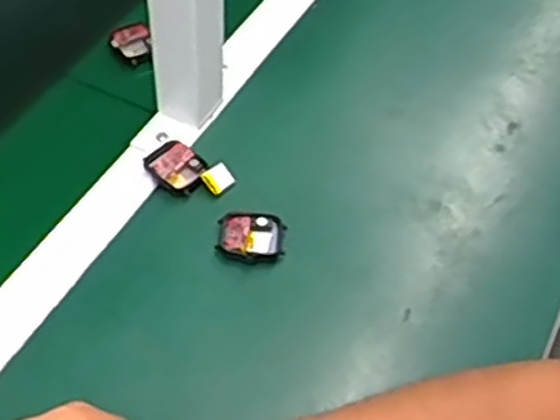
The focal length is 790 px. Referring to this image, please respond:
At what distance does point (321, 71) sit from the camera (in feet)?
2.161

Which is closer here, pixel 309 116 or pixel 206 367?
pixel 206 367

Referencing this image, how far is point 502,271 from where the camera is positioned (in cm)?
56.2

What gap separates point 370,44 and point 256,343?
0.993ft

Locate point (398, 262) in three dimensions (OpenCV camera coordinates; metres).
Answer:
(0.083, 0.037, 0.558)

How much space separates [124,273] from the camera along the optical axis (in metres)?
0.537

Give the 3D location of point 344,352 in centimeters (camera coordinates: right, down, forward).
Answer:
(4.1, 9.2, 51.2)

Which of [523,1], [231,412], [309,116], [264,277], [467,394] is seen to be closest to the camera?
[467,394]

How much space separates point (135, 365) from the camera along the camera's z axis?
499 millimetres

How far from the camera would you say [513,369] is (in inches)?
17.29

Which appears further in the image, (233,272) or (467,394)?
(233,272)

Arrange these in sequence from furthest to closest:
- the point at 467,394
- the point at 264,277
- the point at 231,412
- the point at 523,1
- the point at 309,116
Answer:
the point at 523,1 > the point at 309,116 > the point at 264,277 > the point at 231,412 > the point at 467,394

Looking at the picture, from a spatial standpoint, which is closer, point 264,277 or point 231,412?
point 231,412

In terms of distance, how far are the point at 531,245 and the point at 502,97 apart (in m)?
0.137

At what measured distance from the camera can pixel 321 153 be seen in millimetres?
608

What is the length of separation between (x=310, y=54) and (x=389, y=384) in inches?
11.78

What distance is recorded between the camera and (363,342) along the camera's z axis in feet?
1.700

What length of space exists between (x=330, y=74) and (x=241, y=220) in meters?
0.172

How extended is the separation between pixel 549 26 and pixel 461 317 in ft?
1.016

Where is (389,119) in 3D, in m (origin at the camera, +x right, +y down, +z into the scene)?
(0.087, -0.072, 0.635)

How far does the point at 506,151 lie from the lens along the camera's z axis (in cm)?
61.9

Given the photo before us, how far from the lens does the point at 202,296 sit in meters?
0.527

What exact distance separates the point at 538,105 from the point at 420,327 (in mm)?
239
